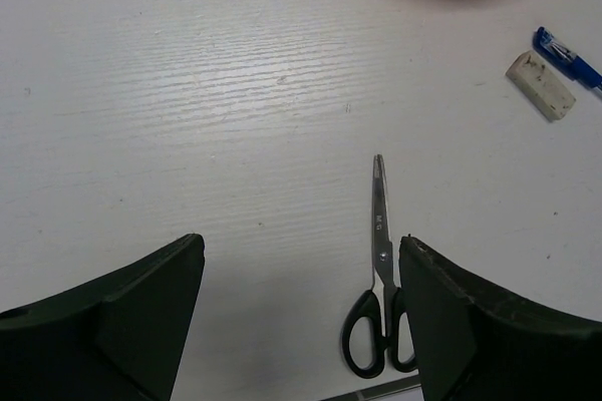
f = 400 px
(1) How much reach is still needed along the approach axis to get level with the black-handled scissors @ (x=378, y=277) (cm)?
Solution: About 5.5 cm.
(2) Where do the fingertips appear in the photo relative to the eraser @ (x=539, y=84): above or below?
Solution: In the photo, the fingertips are below the eraser @ (x=539, y=84).
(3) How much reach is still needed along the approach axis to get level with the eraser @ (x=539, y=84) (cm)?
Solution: About 16.7 cm.
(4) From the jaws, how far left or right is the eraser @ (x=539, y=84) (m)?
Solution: Estimate: 0.170 m to the right.
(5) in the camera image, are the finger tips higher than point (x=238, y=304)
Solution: Yes.
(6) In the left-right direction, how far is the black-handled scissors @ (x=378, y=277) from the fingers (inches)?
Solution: Approximately 2.0 in to the right.
